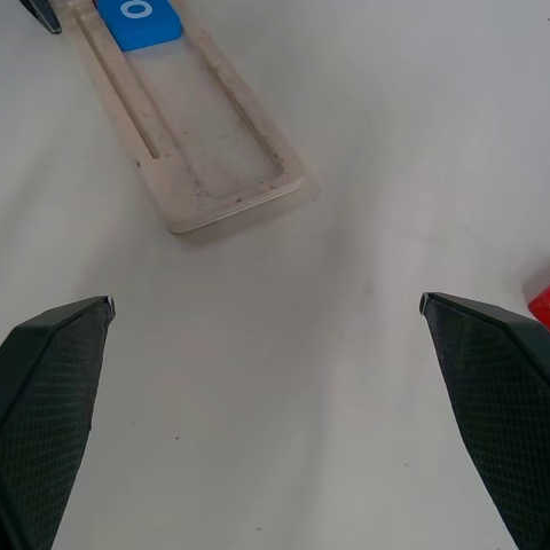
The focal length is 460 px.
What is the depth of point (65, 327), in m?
0.08
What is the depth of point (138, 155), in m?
0.20
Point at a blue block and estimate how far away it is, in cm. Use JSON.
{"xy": [141, 23], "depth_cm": 23.1}
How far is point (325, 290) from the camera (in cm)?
17.9
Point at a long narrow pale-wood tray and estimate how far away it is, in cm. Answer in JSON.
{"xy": [206, 148], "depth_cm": 20.5}
